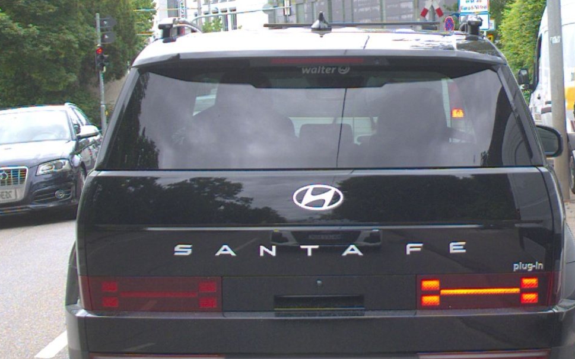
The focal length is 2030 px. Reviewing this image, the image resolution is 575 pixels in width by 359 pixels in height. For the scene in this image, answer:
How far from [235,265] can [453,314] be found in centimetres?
74

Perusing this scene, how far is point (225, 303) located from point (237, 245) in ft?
0.76

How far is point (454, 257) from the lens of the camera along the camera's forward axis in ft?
21.8

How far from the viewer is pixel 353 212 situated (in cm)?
653

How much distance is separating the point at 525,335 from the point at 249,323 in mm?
913

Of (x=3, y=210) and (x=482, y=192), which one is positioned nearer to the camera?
(x=482, y=192)

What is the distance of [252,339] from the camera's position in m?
6.69

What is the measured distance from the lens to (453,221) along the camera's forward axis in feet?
22.0

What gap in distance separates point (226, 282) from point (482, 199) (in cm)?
90

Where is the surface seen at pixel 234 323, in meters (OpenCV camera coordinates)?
(-0.17, 0.47, 6.78)

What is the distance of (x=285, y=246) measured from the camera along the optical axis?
6851 mm

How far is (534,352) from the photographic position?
6.86m

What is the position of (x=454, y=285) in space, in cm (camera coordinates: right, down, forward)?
(55, 35, 670)

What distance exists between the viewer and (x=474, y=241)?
672 cm

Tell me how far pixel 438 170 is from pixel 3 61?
54795mm

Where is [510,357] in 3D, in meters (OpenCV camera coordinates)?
(0.74, 0.58, 6.70)

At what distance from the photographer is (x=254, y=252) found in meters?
6.74

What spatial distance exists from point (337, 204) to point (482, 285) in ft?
1.91

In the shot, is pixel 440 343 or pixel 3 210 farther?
pixel 3 210

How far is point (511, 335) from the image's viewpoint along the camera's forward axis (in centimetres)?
672
